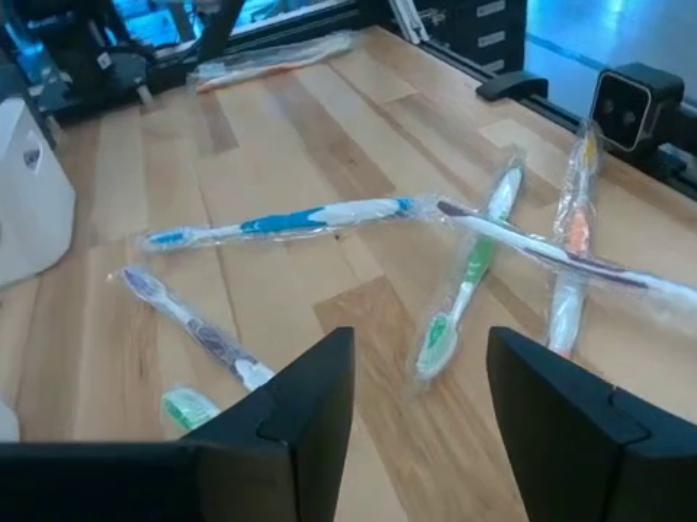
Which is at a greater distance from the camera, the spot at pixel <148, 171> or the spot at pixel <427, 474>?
the spot at pixel <148, 171>
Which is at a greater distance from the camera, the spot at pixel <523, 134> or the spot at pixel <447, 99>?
the spot at pixel <447, 99>
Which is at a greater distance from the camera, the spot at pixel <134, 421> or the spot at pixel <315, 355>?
the spot at pixel <134, 421>
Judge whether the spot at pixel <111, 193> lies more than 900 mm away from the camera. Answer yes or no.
no
